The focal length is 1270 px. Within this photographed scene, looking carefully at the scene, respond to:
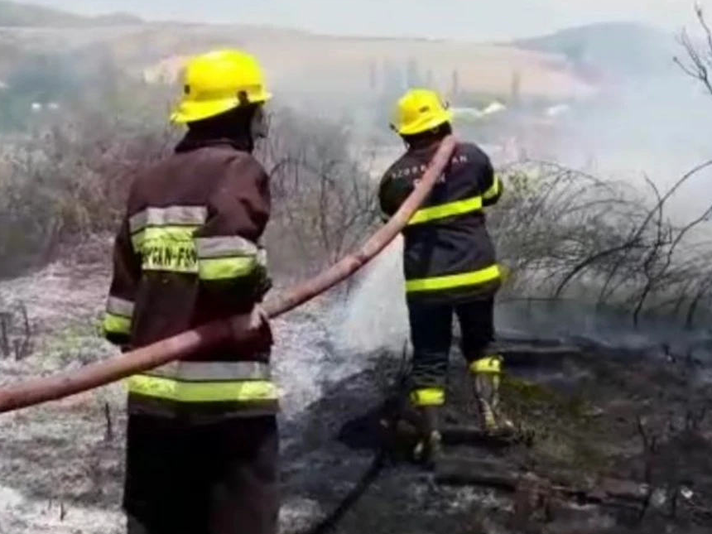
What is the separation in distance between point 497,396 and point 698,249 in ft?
12.3

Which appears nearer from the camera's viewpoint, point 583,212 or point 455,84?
point 583,212

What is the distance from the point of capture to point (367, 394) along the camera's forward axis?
639 cm

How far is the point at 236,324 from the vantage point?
3565 millimetres

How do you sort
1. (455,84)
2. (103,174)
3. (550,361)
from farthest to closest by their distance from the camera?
(455,84)
(103,174)
(550,361)

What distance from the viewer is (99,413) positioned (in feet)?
20.3

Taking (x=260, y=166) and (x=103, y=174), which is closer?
(x=260, y=166)

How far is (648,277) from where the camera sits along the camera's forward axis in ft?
27.3

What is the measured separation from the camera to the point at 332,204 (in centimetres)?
990

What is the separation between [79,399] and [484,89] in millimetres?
10012

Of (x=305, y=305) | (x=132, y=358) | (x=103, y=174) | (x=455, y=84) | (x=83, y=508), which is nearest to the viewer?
(x=132, y=358)

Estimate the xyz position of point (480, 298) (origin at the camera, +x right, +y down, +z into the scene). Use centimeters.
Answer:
(57, 14, 583)

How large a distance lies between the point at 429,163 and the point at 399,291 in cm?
237

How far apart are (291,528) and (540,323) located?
3.95m

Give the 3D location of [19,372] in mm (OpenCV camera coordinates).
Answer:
(-1754, 548, 6700)

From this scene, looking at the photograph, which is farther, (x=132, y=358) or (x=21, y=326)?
(x=21, y=326)

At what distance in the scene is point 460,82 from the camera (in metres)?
15.5

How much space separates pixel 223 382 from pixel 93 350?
12.1 ft

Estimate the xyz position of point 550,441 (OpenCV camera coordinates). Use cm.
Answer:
(88, 80, 578)

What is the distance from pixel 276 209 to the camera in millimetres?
10005

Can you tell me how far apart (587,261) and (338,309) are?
1.67 meters

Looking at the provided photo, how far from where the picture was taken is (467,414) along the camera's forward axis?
6134 mm

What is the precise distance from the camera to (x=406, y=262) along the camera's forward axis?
5.91 meters
